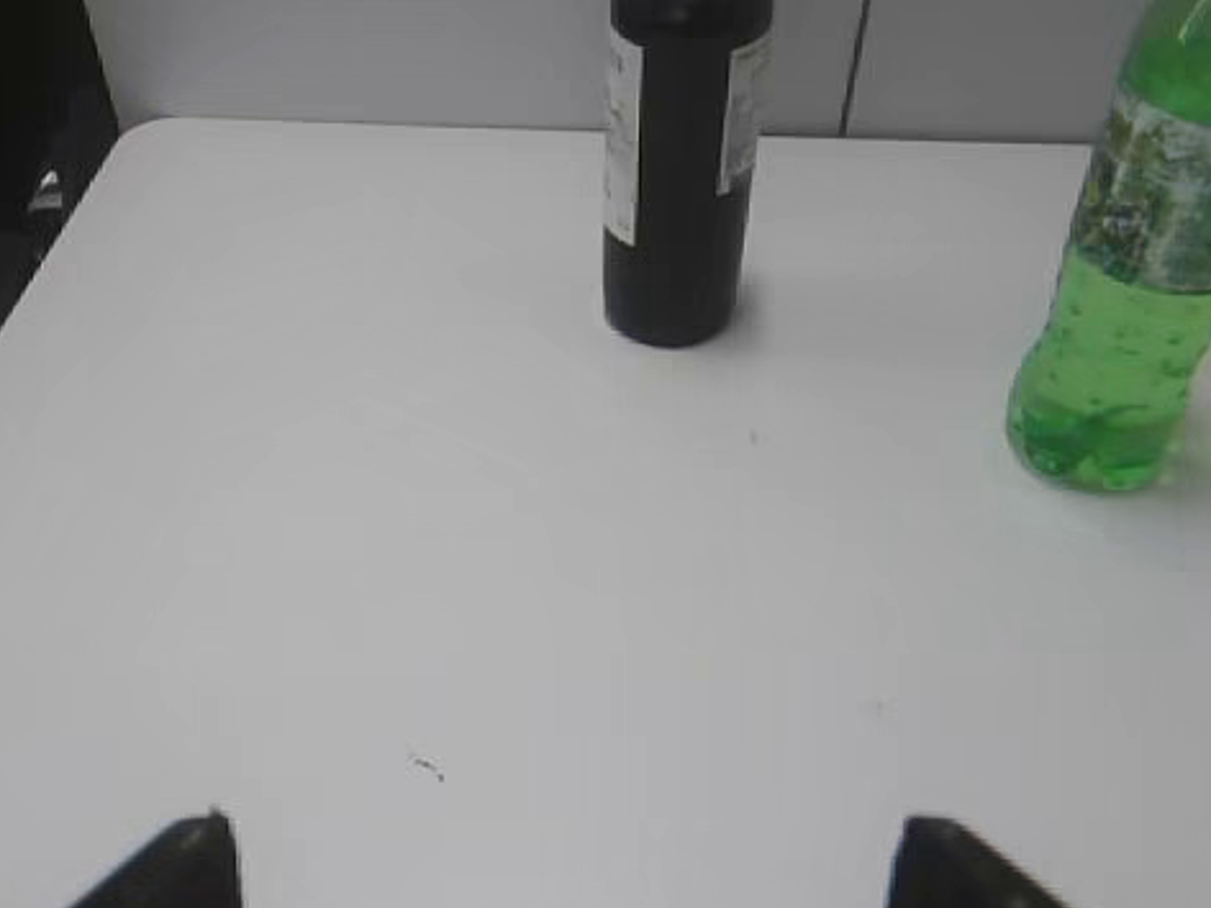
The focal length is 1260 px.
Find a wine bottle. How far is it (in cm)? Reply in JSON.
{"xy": [683, 168], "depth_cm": 46.5}
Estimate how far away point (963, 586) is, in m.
0.442
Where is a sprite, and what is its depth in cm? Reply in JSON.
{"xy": [1130, 280], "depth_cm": 40.0}
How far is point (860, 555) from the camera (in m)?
0.451
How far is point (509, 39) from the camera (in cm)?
62.0
